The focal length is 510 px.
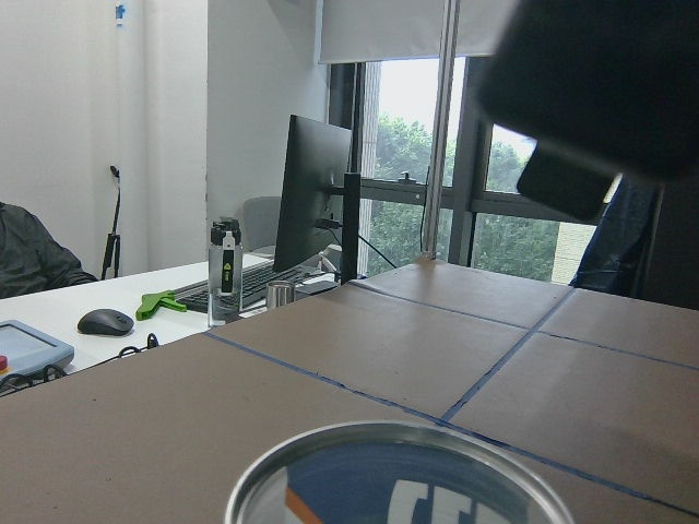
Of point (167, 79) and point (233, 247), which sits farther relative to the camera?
point (167, 79)

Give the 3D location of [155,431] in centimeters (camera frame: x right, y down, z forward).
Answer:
(-19.5, 16.7, 50.9)

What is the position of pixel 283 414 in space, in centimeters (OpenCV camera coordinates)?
(-7.3, 16.4, 55.9)

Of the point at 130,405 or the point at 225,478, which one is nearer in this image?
the point at 225,478

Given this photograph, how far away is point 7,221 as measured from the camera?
1.487 meters

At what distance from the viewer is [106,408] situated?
544mm

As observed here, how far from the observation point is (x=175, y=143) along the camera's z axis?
7.829 ft

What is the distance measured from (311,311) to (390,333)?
0.525 feet

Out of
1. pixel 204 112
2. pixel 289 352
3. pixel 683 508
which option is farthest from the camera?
pixel 204 112

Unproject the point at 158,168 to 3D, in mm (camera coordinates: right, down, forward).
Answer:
(-928, -468, 2469)

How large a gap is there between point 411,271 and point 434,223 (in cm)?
19.0

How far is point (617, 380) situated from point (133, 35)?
96.25 inches

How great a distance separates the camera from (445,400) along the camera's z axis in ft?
2.024

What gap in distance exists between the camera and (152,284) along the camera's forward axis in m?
1.366

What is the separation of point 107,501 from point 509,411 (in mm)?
429

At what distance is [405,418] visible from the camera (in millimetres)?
567

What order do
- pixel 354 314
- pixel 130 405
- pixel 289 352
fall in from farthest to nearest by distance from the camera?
pixel 354 314 > pixel 289 352 > pixel 130 405

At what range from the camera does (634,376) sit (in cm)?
72.6

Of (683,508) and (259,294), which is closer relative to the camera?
(683,508)

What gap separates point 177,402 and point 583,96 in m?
0.540

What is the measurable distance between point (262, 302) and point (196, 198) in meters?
1.318

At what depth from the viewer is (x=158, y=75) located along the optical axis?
235.7 cm

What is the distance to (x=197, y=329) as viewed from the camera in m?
1.074
